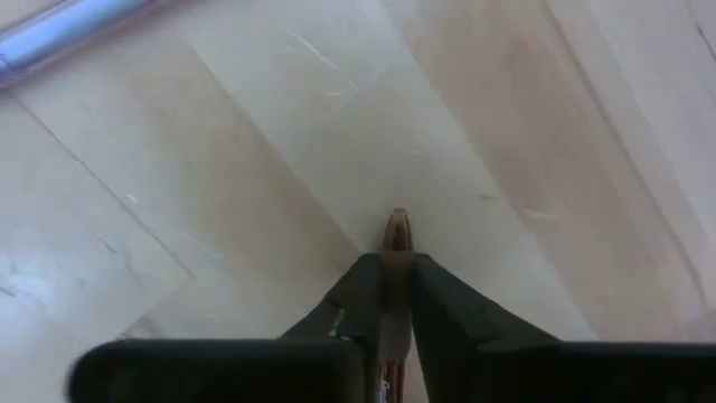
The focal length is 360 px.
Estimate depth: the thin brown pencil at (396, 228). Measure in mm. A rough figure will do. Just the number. 94
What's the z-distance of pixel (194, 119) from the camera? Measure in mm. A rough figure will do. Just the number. 86
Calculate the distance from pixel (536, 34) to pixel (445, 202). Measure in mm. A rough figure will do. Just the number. 45
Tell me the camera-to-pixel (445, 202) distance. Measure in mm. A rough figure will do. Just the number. 95
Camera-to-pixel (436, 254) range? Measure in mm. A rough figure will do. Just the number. 99
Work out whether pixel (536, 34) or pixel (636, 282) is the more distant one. pixel (636, 282)
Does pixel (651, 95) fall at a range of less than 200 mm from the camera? Yes
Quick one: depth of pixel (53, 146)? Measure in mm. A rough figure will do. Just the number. 85
